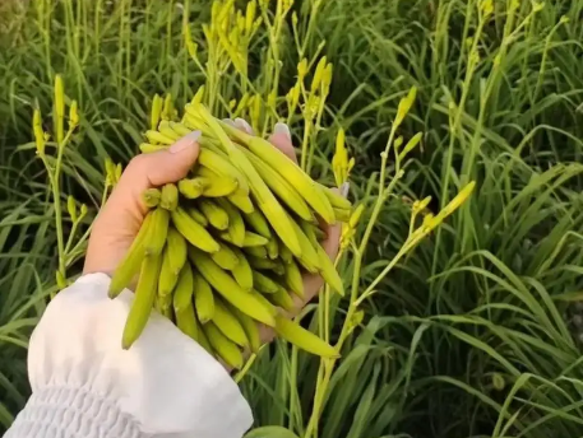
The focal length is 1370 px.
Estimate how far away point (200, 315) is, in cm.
86.4
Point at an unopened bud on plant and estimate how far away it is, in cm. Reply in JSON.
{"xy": [59, 108], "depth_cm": 117.7}
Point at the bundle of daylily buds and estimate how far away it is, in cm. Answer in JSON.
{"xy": [230, 241], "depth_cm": 86.9}
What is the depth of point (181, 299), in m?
0.865
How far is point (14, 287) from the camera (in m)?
1.512
